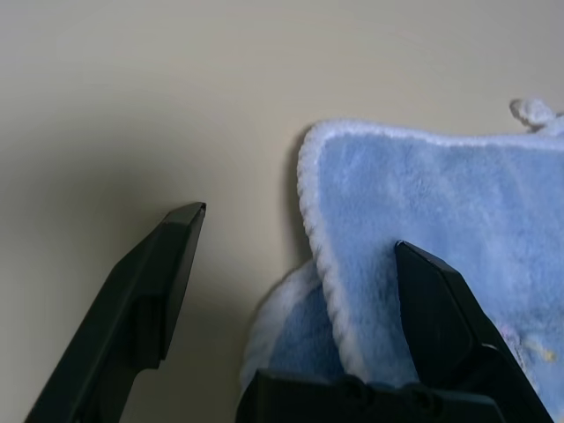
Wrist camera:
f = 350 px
- Give me the range from the camera to point (x=539, y=306). No need to be exact.
- 6 inches
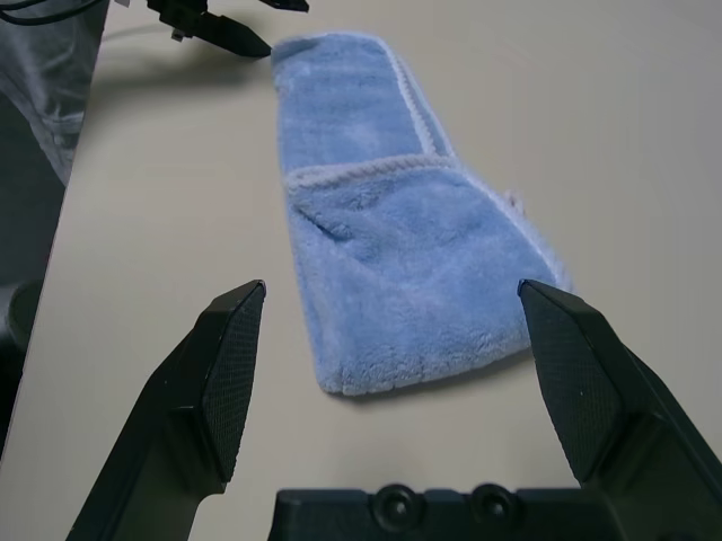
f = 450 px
- Give me the range from the camera to point (x=249, y=158). No need to be exact.
- 12 inches
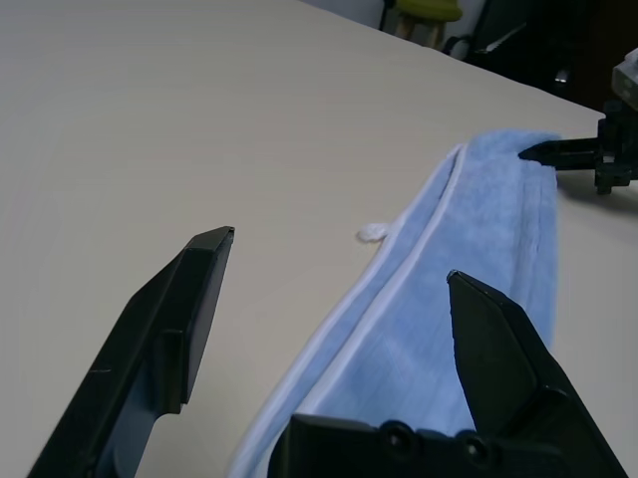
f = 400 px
- Give me the range from the camera to point (x=216, y=220). No need to be exact.
- 11 inches
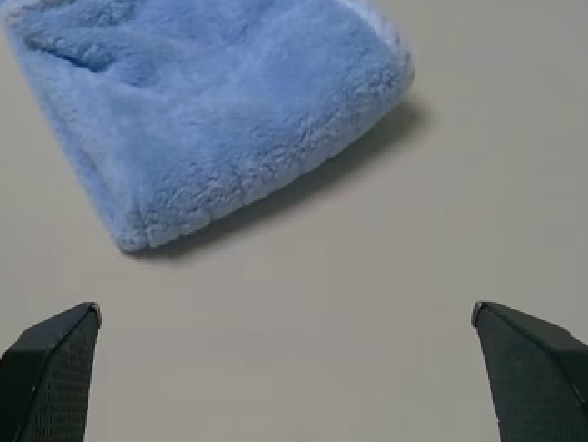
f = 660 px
- Give me the range from the camera to the towel seen at (x=194, y=70). No need to be exact.
- 10 inches
